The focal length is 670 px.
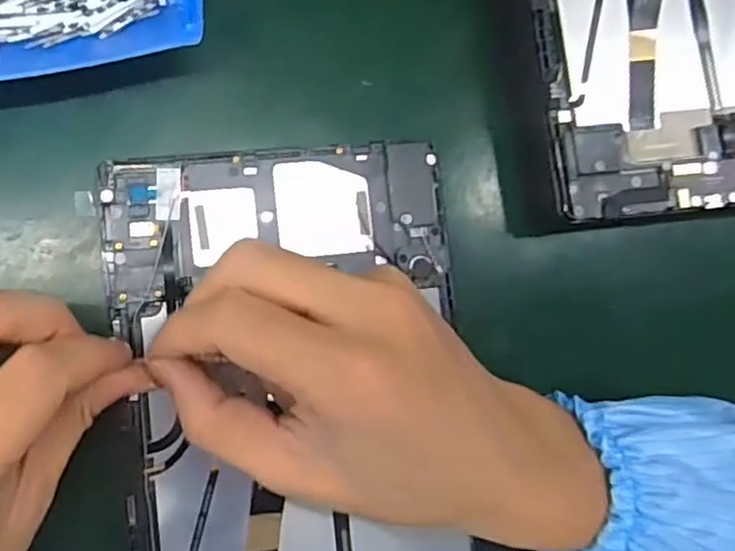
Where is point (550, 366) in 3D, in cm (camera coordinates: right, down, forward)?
(8.6, 4.3, 36.0)

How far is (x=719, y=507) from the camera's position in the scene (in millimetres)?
262

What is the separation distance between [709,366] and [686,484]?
6.31 inches

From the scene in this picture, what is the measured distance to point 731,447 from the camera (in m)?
0.274

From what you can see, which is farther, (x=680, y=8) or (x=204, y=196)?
(x=680, y=8)

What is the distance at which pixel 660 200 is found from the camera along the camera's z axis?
1.133 feet

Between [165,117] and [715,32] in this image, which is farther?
[715,32]

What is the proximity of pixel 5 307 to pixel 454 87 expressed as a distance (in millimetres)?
234

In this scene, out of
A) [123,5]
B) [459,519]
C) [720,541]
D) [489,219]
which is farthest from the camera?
[489,219]

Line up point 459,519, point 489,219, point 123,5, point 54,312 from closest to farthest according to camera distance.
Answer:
point 54,312 < point 459,519 < point 123,5 < point 489,219

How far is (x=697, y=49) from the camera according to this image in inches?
13.90

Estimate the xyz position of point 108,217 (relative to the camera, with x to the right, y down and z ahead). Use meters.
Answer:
(-0.109, -0.024, 0.265)

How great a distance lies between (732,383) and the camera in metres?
0.407

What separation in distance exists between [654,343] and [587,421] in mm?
135

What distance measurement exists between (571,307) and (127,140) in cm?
23.6

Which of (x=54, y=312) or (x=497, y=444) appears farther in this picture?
(x=497, y=444)

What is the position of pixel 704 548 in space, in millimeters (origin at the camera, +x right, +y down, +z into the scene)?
(108, 90, 258)

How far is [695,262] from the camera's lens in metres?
0.397

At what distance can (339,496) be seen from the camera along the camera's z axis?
0.225 metres

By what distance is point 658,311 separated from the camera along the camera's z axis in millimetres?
391

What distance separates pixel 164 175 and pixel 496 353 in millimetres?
184

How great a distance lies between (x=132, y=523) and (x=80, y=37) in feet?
0.684

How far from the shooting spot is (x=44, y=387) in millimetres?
188
